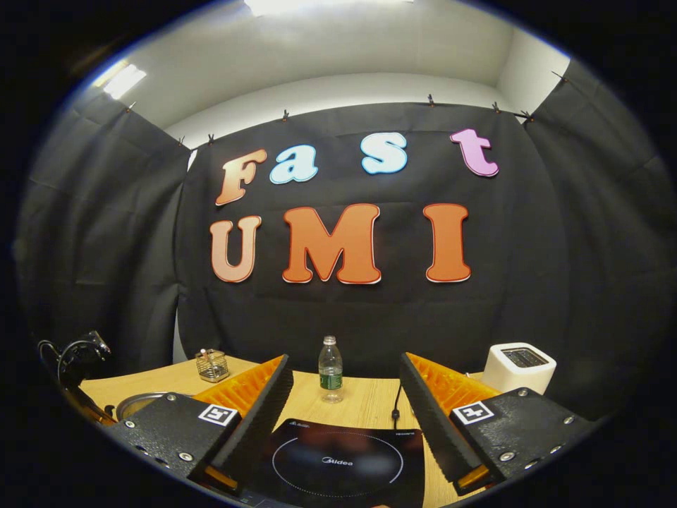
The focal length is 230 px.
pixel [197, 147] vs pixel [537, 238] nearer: pixel [537, 238]
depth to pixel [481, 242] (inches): 26
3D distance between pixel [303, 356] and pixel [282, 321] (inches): 7
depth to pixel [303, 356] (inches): 31
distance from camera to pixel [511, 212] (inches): 25
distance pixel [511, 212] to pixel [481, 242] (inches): 8
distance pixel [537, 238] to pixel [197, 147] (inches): 74
